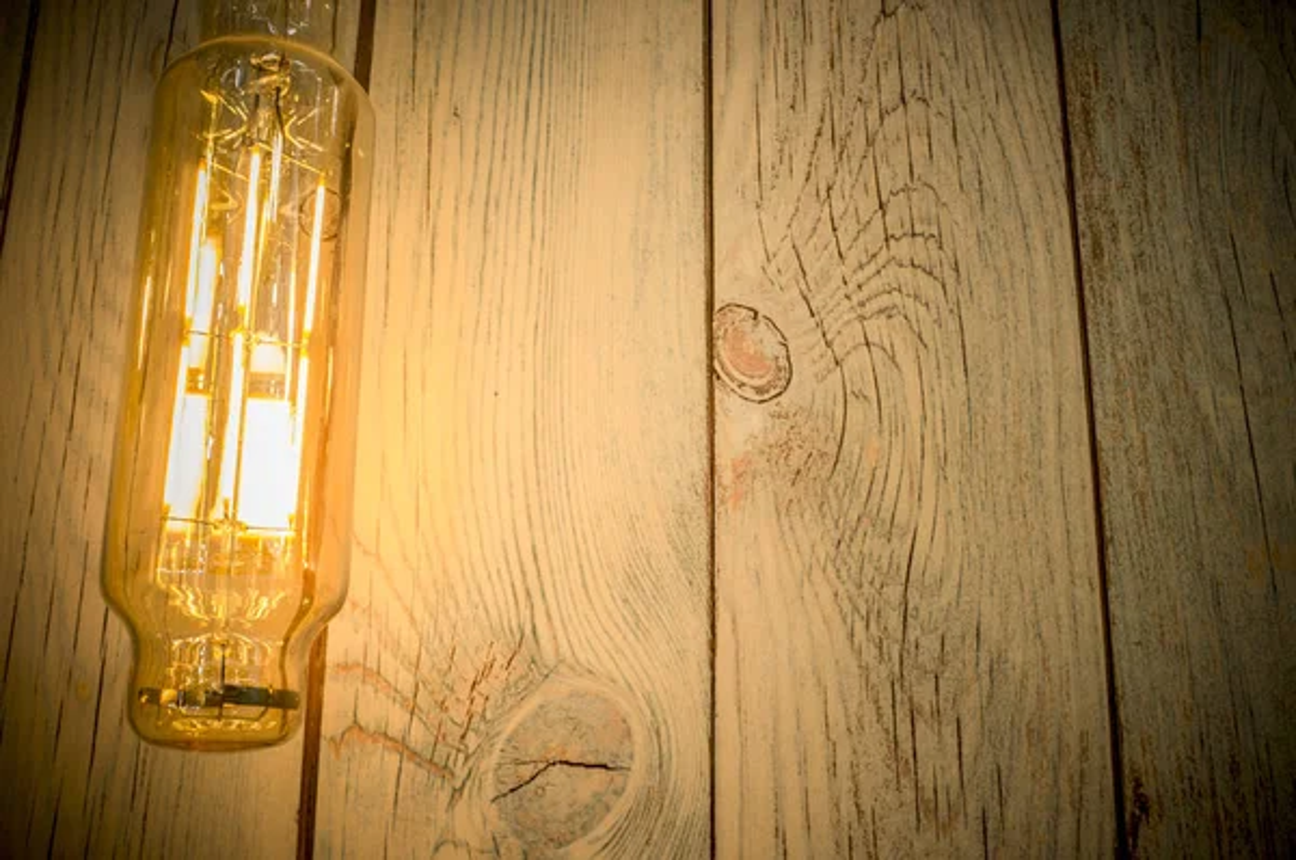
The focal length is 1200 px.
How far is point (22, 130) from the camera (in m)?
0.37
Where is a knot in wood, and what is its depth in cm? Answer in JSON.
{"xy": [564, 768], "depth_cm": 34.9}
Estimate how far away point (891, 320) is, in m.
0.39
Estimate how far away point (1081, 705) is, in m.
0.36
